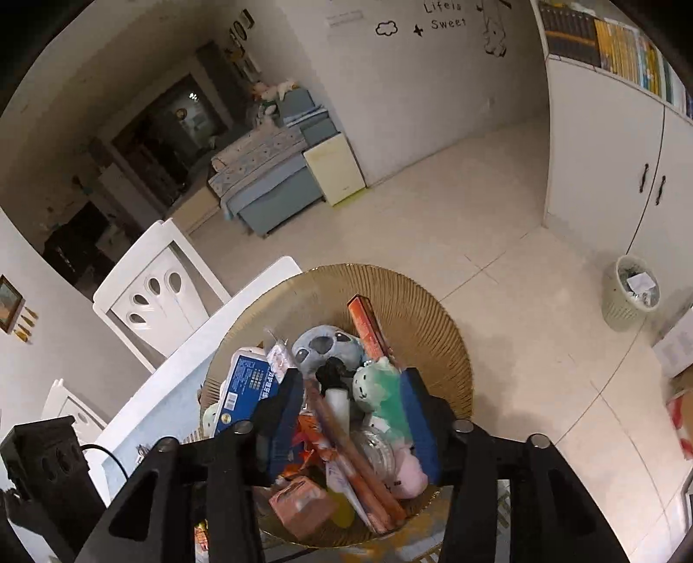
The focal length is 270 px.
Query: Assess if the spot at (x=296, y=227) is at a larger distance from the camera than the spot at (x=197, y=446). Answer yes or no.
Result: Yes.
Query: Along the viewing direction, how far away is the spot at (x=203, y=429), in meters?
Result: 0.23 m.
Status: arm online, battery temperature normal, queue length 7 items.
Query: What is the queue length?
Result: 7 items
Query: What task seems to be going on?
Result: Picking items from a bowl
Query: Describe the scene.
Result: A gripper is held over a large round bowl filled with plush toys, packets and other small items, on a table in a home. White chairs stand beside the table, and the room has a pale tiled floor. Further back are a white cabinet with books on top, a small waste bin and a wall with writing and drawings on it.
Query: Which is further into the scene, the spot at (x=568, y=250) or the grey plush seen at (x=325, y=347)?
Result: The spot at (x=568, y=250).
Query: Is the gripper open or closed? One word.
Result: Open
